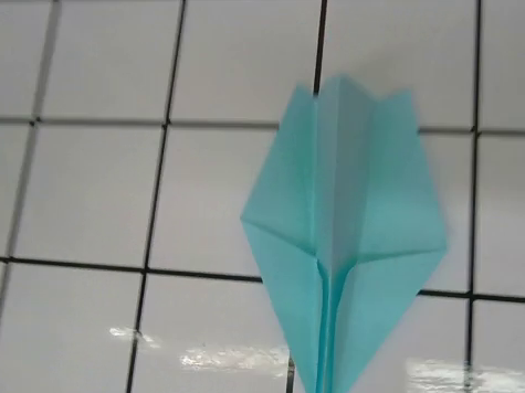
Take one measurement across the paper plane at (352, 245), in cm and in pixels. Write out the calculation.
True span ≈ 11.4 cm
Endpoints: (261, 271), (445, 220)
Span in the image = √((445 − 261)² + (271 − 220)²) = 191 px
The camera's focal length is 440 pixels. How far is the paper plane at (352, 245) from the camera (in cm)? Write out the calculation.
Depth = focal length × true span ÷ span in the image = 440 × 11.4 ÷ 191 = 26.3 cm
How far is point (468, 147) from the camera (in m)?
0.264
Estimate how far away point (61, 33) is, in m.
0.317
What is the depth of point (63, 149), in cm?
30.1
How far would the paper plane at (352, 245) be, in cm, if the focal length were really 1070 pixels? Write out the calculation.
Depth = focal length × true span ÷ span in the image = 1070 × 11.4 ÷ 191 = 63.9 cm
